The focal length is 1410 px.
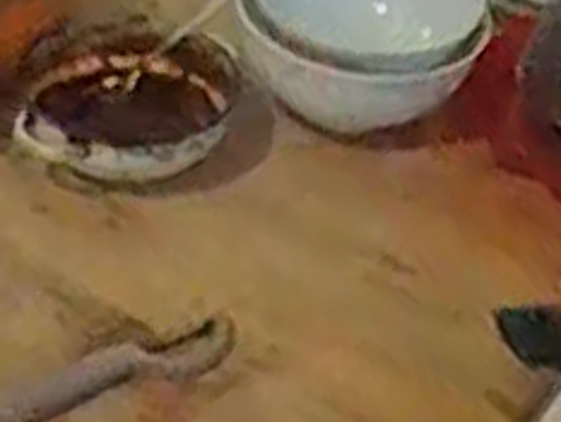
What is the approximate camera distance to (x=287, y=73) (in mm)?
959

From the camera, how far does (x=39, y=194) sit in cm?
94.4

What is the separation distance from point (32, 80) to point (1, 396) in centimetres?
26.2

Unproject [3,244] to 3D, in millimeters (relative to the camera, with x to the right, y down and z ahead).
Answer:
(-178, 22, 903)

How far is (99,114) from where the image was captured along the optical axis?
1.000 meters

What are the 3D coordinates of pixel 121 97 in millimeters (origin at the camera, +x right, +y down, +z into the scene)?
(-114, -81, 1006)

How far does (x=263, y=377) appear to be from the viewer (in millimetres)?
843

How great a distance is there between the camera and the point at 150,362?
2.750ft

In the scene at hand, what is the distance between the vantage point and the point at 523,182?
1054mm

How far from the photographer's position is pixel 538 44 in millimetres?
1037

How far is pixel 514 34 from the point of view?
1.042 metres

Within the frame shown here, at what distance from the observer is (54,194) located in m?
0.945

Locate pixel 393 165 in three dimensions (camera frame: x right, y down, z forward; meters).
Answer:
(0.083, -0.034, 1.053)
